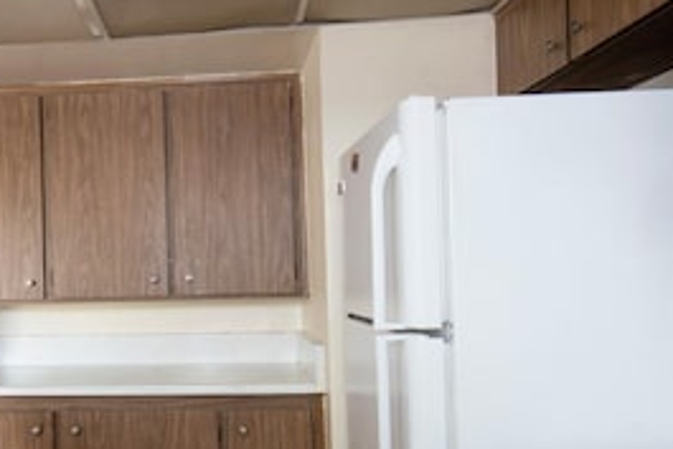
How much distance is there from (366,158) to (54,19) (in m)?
1.12

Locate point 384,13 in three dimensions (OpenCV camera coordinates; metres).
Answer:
(0.12, -0.69, 2.23)

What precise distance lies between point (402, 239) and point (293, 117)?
4.64ft

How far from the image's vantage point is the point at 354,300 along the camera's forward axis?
6.13 ft

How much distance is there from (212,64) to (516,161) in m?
1.50

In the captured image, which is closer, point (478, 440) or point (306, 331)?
point (478, 440)

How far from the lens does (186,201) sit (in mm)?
2589

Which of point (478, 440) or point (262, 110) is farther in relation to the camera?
point (262, 110)

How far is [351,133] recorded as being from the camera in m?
2.26

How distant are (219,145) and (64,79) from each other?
73 cm

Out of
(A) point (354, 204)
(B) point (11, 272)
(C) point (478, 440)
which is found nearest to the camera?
(C) point (478, 440)

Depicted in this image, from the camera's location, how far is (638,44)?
5.50 feet

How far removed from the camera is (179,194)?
2.58 metres

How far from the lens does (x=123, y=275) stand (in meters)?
2.50

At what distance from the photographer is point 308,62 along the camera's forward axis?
8.14ft

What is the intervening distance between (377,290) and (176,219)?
127cm

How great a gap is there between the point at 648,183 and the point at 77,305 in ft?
7.37

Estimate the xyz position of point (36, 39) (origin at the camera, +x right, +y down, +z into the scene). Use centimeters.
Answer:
(-105, -66, 203)

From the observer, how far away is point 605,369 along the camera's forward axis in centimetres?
141

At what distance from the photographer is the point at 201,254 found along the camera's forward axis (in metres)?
2.58

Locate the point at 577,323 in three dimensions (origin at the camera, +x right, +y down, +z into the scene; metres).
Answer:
(0.45, 0.21, 1.41)

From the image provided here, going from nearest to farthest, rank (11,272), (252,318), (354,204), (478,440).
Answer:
(478,440) → (354,204) → (11,272) → (252,318)
